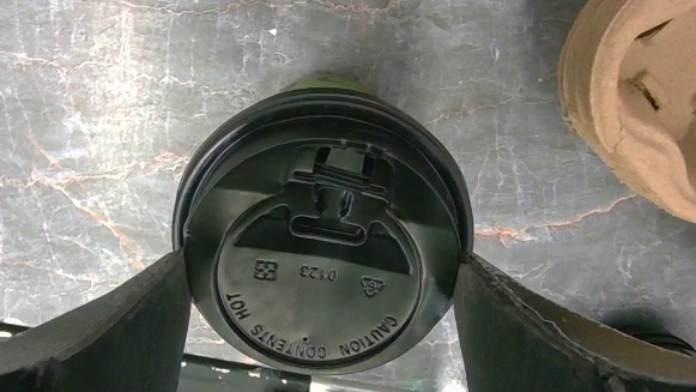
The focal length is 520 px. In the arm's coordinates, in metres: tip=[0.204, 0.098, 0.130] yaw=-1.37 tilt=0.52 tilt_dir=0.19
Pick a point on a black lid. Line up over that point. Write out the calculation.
Black lid: at (321, 223)
Going straight down, the gripper lands at: (322, 262)
Offset right in the image ≈ 0.000 m
Offset up in the image ≈ 0.014 m
Image right, in the arm's axes = (cos(yaw), sin(yaw)) = (cos(-1.37), sin(-1.37)) = (0.199, -0.980)
Image up, in the arm's axes = (-sin(yaw), cos(yaw)) = (0.980, 0.199)
Move = offset right × image right + offset up × image up = 0.000 × (0.199, -0.980) + 0.014 × (0.980, 0.199) = (0.014, 0.003) m
Target = tip + move = (0.204, 0.098) + (0.014, 0.003) = (0.218, 0.101) m
Distance to move = √(0.014² + 0.003²) = 0.014 m
Already lined up (within 0.02 m)? 0.014 < 0.02, so yes
